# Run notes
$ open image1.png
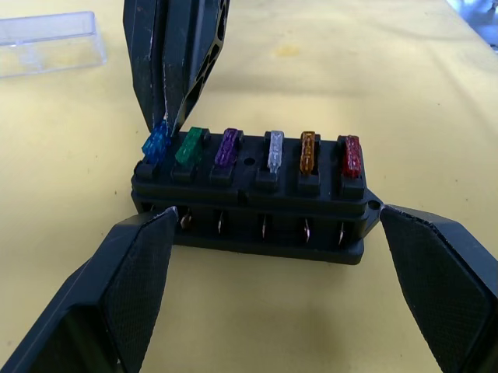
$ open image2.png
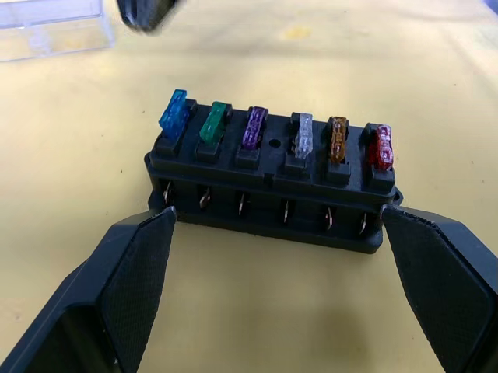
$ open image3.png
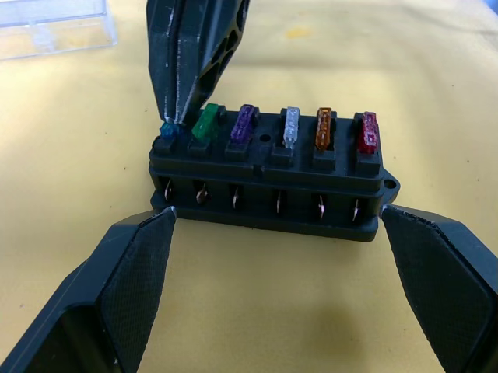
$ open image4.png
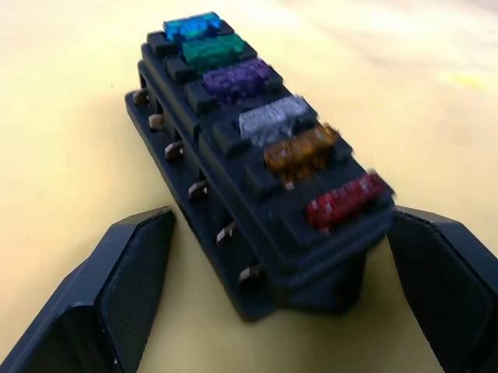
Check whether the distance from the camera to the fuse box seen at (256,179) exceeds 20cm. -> No.
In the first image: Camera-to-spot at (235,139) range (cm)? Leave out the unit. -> 12.5
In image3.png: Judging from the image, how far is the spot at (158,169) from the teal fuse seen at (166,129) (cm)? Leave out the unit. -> 1.6
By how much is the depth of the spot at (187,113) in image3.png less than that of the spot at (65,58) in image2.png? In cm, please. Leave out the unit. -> 8.3
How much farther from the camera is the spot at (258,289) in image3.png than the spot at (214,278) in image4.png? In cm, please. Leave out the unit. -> 2.1
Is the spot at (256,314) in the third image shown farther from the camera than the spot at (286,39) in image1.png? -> No.
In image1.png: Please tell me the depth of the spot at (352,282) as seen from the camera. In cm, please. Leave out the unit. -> 12.1
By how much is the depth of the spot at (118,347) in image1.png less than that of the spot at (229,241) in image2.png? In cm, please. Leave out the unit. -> 6.2
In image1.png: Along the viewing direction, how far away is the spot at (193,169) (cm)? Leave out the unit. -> 11.9
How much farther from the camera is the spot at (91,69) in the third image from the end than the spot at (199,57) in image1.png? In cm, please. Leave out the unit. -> 8.0
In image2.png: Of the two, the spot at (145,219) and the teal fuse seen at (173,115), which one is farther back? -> teal fuse seen at (173,115)
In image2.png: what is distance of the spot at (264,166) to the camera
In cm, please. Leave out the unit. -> 11.2
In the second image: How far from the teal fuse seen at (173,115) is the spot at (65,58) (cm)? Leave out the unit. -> 13.6
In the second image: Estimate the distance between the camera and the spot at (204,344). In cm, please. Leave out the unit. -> 9.8
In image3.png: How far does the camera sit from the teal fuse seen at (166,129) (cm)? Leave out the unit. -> 11.9
